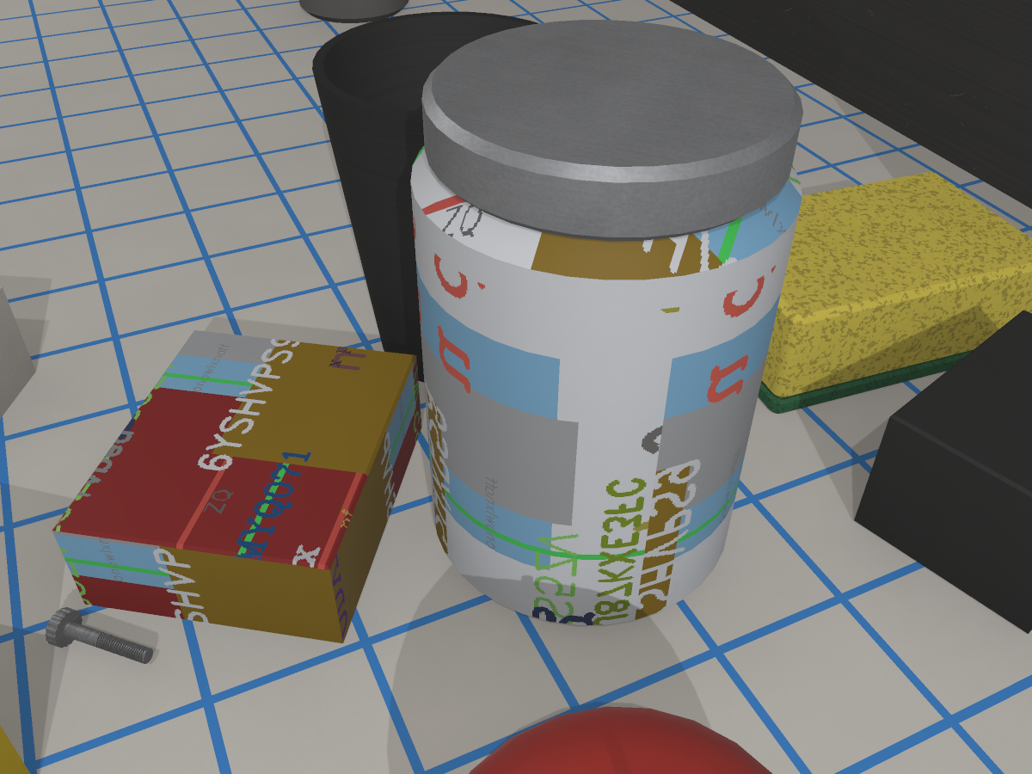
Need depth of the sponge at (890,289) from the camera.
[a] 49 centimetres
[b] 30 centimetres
[b]
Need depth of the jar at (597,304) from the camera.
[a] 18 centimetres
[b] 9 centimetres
[a]
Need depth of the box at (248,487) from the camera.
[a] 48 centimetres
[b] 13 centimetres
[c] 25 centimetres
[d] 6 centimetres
[c]
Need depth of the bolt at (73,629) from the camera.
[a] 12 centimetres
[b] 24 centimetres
[b]
